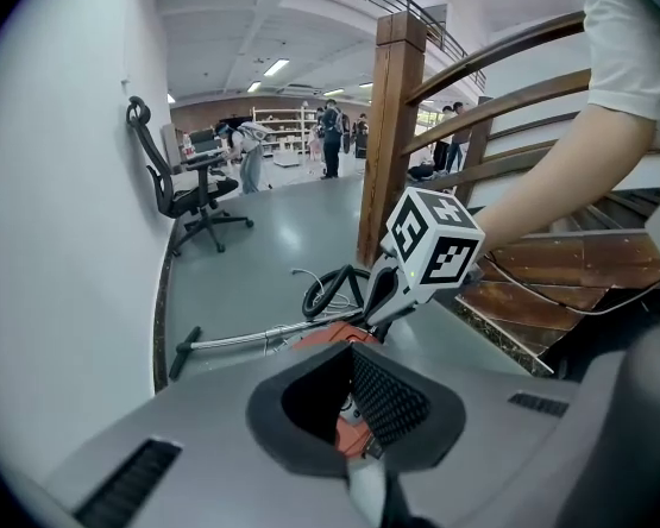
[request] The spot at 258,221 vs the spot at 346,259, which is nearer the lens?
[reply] the spot at 346,259
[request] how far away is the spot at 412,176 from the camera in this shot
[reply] 2.91 m
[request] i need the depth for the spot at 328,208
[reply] 1.83 m
